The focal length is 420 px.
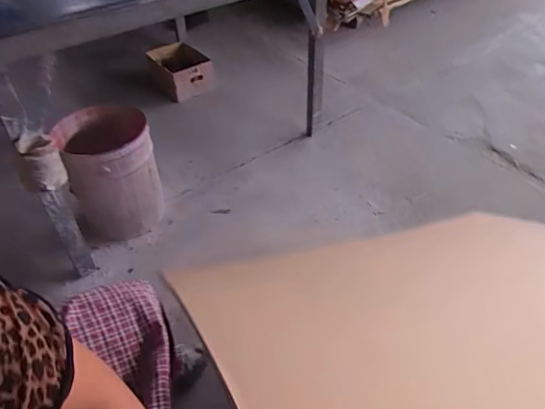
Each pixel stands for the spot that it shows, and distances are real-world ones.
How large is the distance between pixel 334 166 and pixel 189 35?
3.986 ft

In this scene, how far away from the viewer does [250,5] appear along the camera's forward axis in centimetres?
254.3

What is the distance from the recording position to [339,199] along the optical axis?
5.305 feet

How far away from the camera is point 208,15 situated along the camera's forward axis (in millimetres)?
2364

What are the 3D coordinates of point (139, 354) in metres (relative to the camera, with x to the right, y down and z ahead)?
(-0.199, 0.225, 0.637)

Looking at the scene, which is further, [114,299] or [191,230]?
[191,230]

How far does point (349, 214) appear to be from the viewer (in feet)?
5.235

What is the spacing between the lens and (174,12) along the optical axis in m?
1.189

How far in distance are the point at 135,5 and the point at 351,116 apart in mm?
1159

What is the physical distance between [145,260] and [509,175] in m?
1.423

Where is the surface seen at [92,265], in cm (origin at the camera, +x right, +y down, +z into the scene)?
(-55.7, 18.7, 131.4)

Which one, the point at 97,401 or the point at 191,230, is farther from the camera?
the point at 191,230

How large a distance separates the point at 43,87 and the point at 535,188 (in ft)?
5.599

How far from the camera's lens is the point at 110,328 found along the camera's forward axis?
2.107 feet

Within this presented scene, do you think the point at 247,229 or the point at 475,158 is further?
the point at 475,158

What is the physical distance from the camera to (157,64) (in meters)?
2.071

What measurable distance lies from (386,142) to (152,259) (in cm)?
106.8

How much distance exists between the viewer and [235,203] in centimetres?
161.1

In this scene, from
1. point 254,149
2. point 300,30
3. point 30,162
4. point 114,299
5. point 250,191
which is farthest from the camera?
point 300,30

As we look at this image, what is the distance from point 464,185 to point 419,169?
17.5 centimetres

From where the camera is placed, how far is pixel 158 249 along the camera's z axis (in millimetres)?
1448

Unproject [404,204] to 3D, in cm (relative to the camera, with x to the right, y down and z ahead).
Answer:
(49.3, -0.1, 158.7)

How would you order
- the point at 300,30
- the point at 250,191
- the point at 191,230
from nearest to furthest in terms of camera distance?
the point at 191,230, the point at 250,191, the point at 300,30
